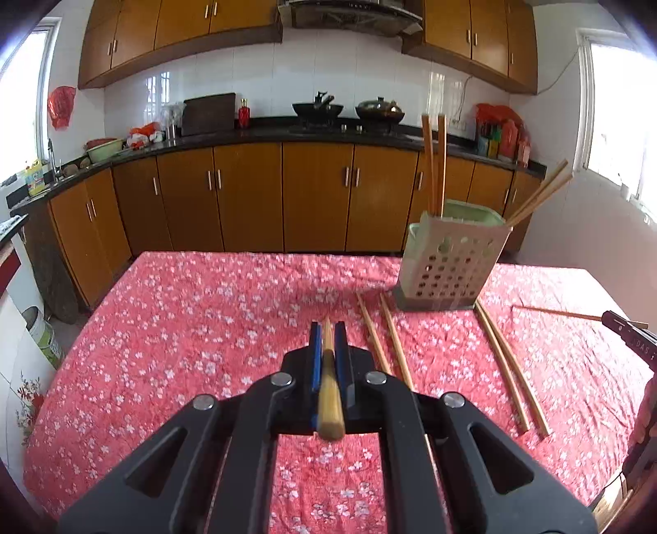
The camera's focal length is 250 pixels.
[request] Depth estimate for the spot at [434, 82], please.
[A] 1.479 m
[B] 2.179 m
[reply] [A]
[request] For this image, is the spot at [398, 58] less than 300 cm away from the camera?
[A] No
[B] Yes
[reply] [B]
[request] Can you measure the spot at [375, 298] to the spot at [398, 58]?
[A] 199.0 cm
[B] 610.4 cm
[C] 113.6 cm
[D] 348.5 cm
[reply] [A]
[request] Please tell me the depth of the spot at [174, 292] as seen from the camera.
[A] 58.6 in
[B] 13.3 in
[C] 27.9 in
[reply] [B]
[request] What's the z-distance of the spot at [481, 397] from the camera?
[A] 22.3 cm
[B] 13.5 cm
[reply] [A]
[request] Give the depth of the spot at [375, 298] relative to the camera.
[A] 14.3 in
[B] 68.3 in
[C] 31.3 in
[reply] [A]
